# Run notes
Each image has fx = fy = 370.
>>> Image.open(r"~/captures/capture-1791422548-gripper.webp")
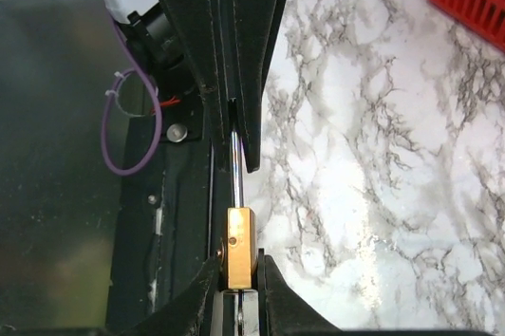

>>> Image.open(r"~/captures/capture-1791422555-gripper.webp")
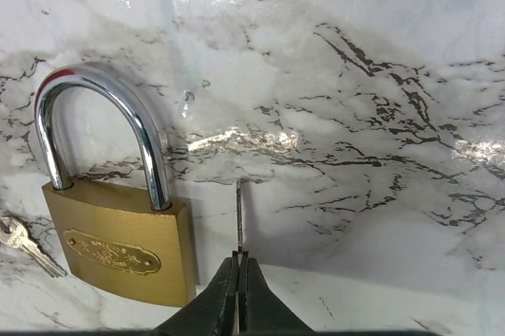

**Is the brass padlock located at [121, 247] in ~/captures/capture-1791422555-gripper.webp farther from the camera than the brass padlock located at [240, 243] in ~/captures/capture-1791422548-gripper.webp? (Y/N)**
Y

